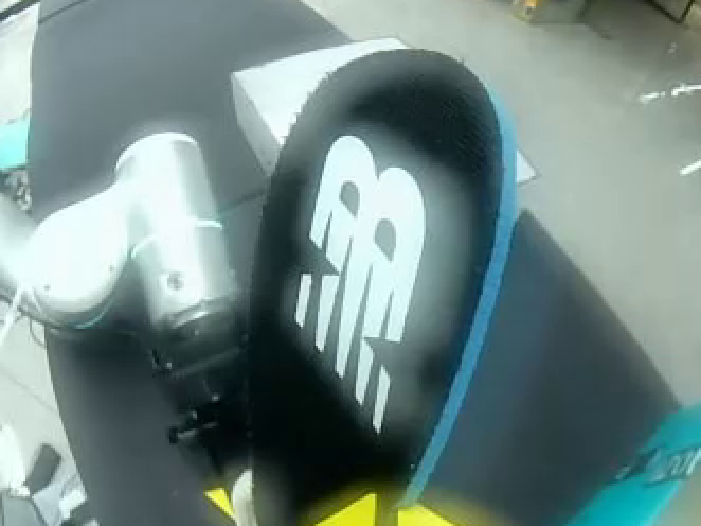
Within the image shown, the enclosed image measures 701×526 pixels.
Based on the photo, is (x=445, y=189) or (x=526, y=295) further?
(x=526, y=295)

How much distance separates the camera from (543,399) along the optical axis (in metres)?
0.481

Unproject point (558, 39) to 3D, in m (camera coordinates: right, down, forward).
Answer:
(1.387, -1.640, 2.636)

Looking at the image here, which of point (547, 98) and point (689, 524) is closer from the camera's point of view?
point (689, 524)

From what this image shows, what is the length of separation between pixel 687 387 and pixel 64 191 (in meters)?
1.965

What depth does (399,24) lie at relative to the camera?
253.5cm

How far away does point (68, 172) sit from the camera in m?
0.668

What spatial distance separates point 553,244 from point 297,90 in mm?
433

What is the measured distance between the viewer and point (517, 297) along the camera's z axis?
555 millimetres

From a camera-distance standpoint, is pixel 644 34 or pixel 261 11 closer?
pixel 261 11

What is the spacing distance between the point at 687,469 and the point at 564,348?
0.798 ft

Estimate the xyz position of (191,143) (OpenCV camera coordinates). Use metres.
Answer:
(-0.173, -0.134, 0.458)

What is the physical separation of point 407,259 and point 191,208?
36.0 centimetres

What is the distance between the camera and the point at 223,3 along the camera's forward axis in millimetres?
1008

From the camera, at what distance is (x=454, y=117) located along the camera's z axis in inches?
4.06

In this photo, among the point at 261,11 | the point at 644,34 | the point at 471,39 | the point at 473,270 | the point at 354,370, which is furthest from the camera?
the point at 644,34

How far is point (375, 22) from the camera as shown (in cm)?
253.7

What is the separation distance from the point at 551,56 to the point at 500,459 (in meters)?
2.797

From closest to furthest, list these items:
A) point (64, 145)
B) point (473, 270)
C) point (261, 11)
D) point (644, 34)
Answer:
point (473, 270)
point (64, 145)
point (261, 11)
point (644, 34)

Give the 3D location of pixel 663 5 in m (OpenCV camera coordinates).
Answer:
(3.390, -3.168, 3.562)

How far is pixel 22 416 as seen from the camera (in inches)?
44.81

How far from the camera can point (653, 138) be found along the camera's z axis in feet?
6.895

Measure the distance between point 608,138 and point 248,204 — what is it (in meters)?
2.145
